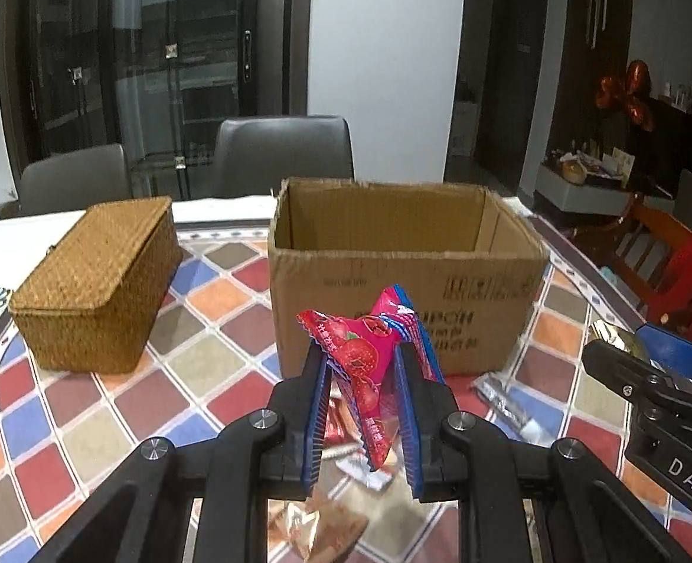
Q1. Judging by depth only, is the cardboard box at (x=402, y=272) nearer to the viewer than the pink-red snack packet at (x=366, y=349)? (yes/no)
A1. no

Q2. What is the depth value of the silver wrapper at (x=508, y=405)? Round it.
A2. I'd estimate 31 cm.

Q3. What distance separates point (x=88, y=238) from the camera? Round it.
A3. The camera is 39 cm from point (x=88, y=238).

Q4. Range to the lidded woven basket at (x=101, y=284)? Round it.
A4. Its depth is about 32 cm.

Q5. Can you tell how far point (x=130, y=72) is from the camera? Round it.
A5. 120 cm from the camera.

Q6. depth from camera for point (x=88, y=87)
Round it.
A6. About 120 cm.

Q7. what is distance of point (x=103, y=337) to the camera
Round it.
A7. Point (x=103, y=337) sits about 31 cm away.

